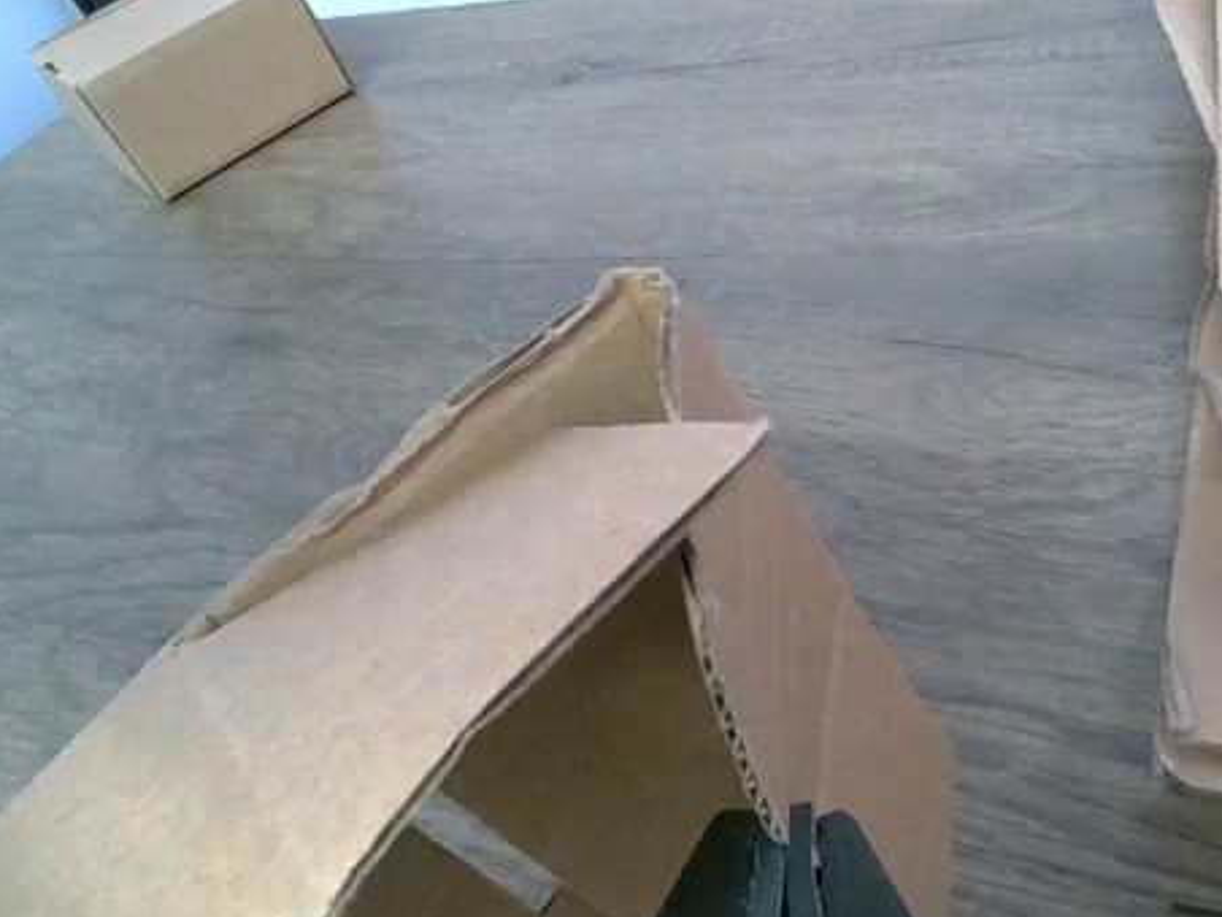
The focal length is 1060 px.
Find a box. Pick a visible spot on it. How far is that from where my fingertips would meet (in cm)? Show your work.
Where the fingertips would meet: at (780, 876), depth ≈ 9.5 cm
Box: at (187, 74), depth ≈ 48.9 cm
Ahead = object depth - fingertip depth = 48.9 - 9.5 = 39.4 cm
Right of the fingertips ≈ -27.1 cm
Down from the fingertips ≈ -23.1 cm
Total distance = √(ahead² + right² + down²) = √(39.4² + (-27.1)² + (-23.1)²) = 53.1 cm
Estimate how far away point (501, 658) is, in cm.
7.0
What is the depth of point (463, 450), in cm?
10.0
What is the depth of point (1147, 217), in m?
0.314
